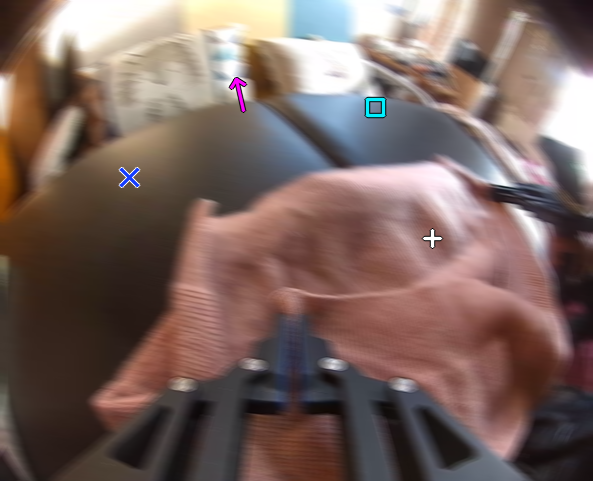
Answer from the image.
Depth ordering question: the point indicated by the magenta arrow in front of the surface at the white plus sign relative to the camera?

nope

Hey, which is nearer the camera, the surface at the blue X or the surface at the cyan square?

surface at the blue X

